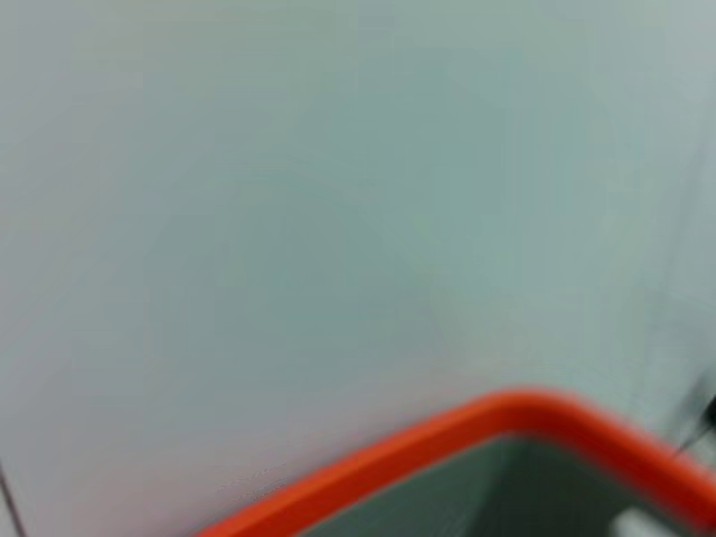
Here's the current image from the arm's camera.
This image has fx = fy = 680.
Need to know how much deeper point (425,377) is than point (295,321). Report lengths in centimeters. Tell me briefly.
Point (425,377) is 6.7 cm farther back.

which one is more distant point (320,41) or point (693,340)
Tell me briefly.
That would be point (693,340).

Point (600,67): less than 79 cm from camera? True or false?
true

